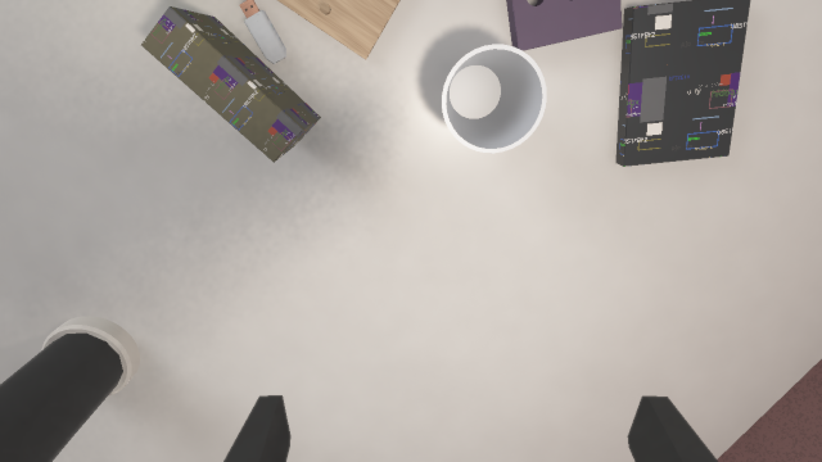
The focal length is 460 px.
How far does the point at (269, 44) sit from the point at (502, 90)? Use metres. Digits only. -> 0.202
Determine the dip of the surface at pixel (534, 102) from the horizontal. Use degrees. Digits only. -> 82
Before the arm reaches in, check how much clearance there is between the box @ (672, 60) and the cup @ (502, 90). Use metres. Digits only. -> 0.101
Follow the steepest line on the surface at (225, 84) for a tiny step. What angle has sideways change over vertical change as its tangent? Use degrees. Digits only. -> 90
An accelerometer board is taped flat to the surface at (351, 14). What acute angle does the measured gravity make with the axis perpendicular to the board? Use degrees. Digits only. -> 0
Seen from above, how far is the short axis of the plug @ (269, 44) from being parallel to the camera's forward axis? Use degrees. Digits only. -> 63
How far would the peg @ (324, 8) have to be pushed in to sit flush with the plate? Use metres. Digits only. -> 0.008
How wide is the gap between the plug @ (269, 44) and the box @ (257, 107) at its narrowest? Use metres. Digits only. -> 0.005
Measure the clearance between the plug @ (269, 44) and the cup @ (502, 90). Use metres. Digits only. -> 0.138
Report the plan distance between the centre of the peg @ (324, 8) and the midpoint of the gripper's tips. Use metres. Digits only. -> 0.132
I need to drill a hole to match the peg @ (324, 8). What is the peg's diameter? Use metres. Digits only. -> 0.008
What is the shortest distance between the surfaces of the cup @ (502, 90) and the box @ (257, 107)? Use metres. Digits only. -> 0.103
